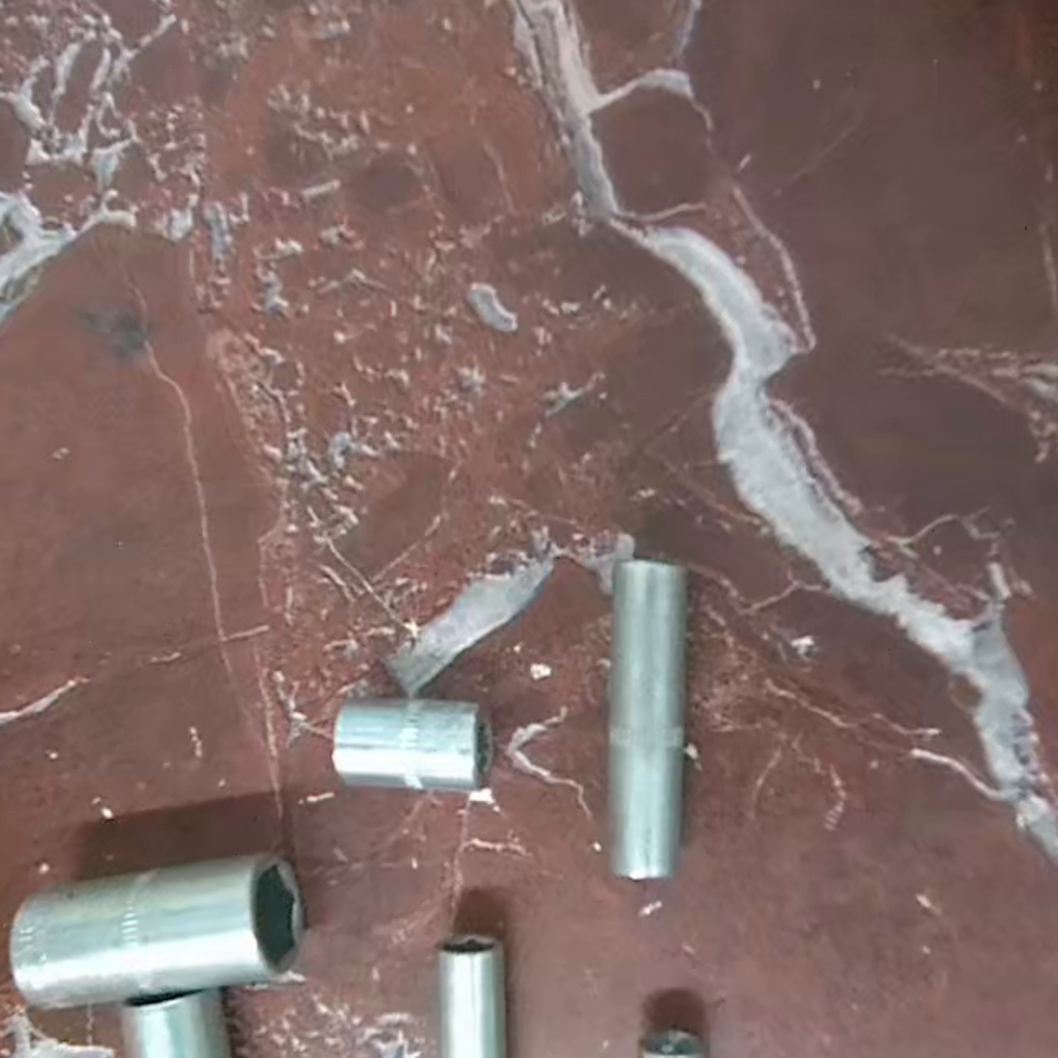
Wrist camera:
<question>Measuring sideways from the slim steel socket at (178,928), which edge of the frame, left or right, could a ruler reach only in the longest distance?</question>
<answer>right</answer>
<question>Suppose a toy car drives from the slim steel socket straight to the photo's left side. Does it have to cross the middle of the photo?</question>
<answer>no</answer>
